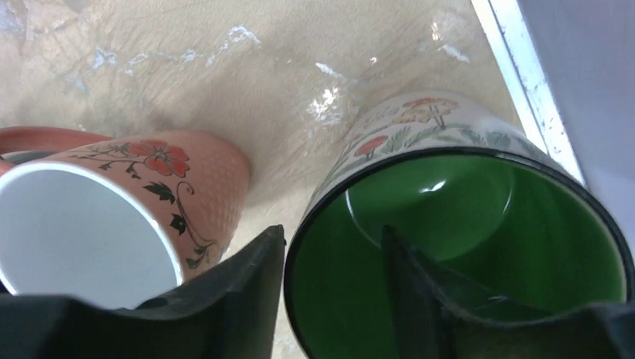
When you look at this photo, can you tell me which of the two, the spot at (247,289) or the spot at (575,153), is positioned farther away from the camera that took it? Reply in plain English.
That would be the spot at (575,153).
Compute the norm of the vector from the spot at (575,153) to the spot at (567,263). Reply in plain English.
Around 11.3 centimeters.
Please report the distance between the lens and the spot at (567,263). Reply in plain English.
Approximately 12.8 centimeters.
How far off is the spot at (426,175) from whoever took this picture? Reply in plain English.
Roughly 20.1 centimeters.
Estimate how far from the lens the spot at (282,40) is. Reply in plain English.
The spot at (282,40) sits about 19.6 centimeters away.
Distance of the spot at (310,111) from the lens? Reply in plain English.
That's 20.6 centimeters.
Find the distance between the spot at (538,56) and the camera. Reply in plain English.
Depth: 18.0 centimeters.
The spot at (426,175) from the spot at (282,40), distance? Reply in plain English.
10.5 centimeters or so.
